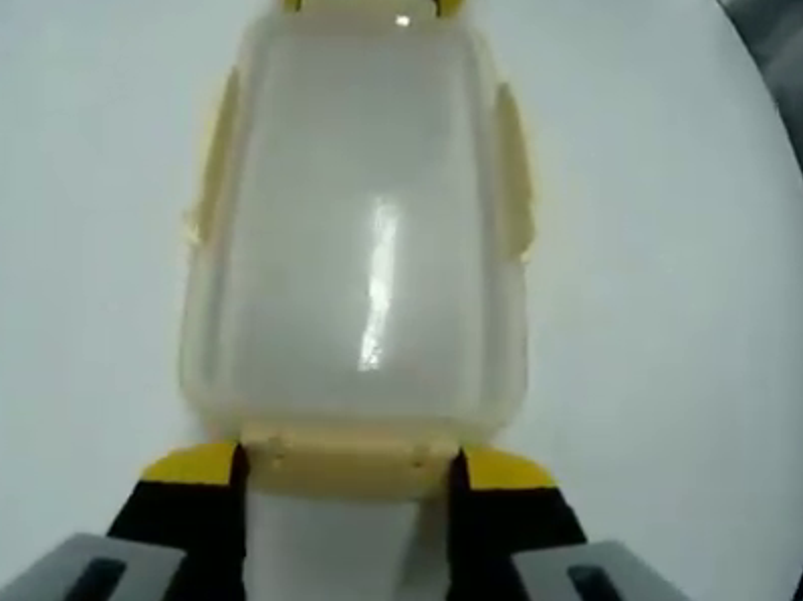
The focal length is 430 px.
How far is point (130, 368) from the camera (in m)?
0.13
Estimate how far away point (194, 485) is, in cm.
8.2
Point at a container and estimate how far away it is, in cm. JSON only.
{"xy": [354, 329], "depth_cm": 12.6}
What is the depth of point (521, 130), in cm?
15.8
